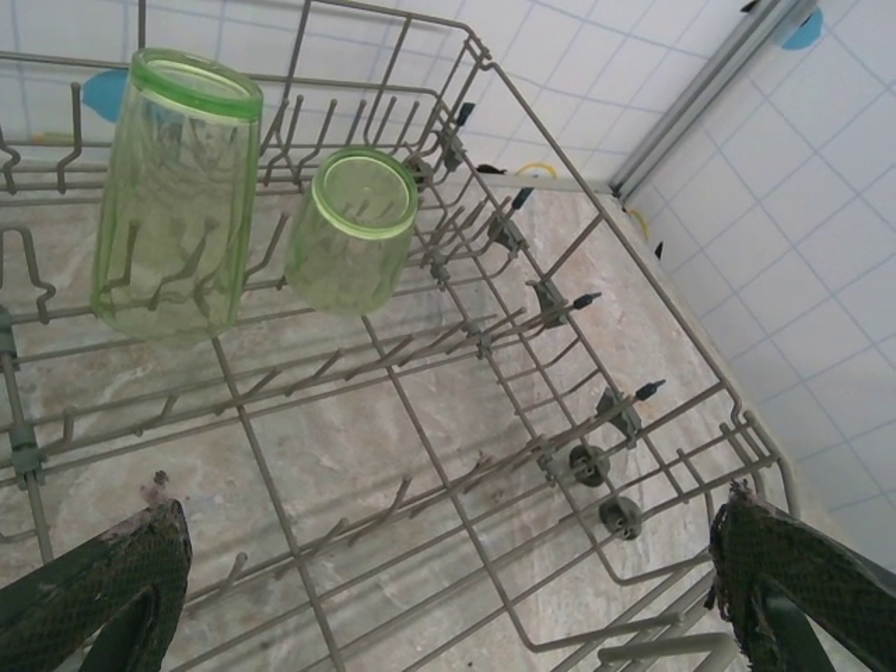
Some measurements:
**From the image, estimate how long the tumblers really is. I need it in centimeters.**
16.5 centimetres or so.

